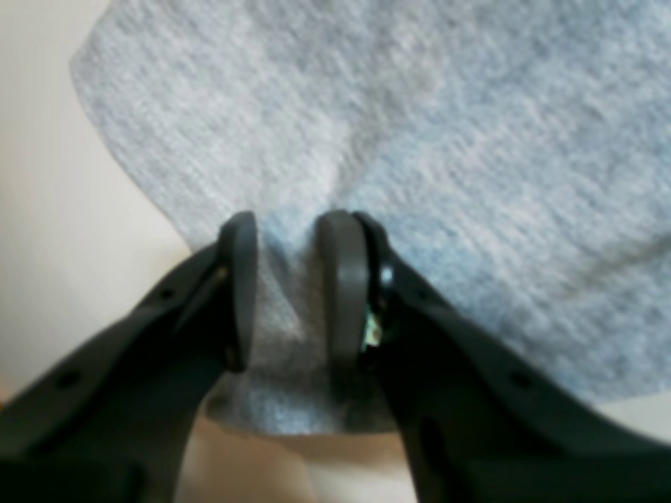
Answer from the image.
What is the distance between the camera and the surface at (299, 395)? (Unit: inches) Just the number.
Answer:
5.3
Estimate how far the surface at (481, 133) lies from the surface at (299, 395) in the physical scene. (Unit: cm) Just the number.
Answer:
10.1
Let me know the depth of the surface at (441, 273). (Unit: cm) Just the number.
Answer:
10.6
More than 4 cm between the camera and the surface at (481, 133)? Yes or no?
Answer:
yes
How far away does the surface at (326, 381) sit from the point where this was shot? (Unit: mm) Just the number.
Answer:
129
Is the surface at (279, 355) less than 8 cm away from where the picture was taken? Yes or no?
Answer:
no
